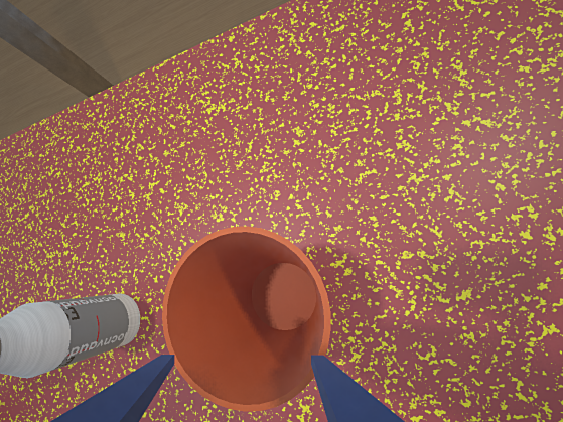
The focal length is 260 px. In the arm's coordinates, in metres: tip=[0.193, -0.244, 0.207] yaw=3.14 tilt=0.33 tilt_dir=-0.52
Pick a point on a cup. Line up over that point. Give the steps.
Cup: at (246, 318)
Spot straight below the gripper: (291, 315)
Error right in the picture ≈ -0.034 m
Error up in the picture ≈ -0.001 m
Picture right, in the arm's axes = (cos(yaw), sin(yaw)) = (cos(3.14), sin(3.14)) = (-1.000, 0.002)
Picture up, in the arm's axes = (-sin(yaw), cos(yaw)) = (-0.002, -1.000)
Move = error right × picture right + error up × picture up = -0.034 × (-1.000, 0.002) + (-0.001) × (-0.002, -1.000) = (0.034, 0.001) m
Goal = tip + move = (0.193, -0.244) + (0.034, 0.001) = (0.227, -0.243) m
Distance to move = √(0.034² + 0.001²) = 0.034 m
Already lined up (within 0.02 m)? 0.034 ≥ 0.02, so no
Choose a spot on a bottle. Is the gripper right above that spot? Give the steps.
Bottle: at (43, 336)
Spot straight below the gripper: (291, 315)
Error right in the picture ≈ -0.162 m
Error up in the picture ≈ -0.009 m
Picture right, in the arm's axes = (cos(yaw), sin(yaw)) = (cos(3.14), sin(3.14)) = (-1.000, 0.002)
Picture up, in the arm's axes = (-sin(yaw), cos(yaw)) = (-0.002, -1.000)
Move = error right × picture right + error up × picture up = -0.162 × (-1.000, 0.002) + (-0.009) × (-0.002, -1.000) = (0.162, 0.009) m
Goal = tip + move = (0.193, -0.244) + (0.162, 0.009) = (0.355, -0.235) m
Distance to move = √(0.162² + 0.009²) = 0.162 m
Lined up (within 0.02 m)? 0.162 ≥ 0.02, so no
